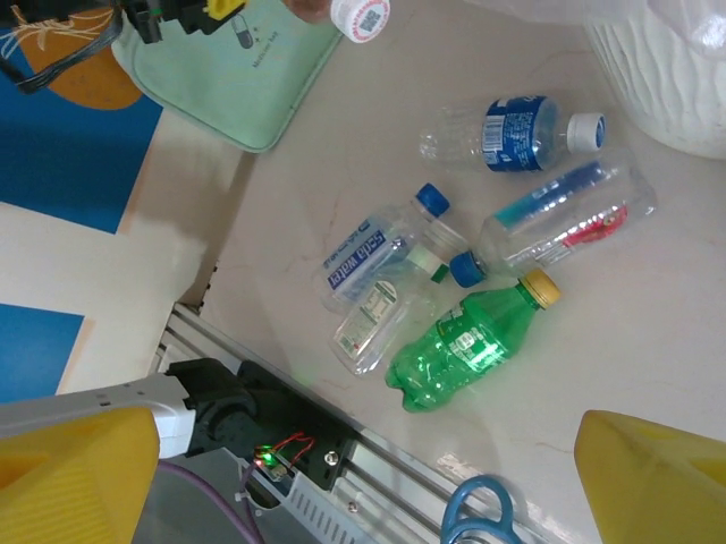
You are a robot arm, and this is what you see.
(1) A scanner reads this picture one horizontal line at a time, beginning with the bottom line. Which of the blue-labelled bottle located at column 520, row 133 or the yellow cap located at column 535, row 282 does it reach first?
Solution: the yellow cap
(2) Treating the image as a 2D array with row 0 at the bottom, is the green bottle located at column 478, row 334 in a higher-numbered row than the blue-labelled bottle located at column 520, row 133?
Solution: no
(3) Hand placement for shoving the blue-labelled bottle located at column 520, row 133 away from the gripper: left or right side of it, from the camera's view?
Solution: left
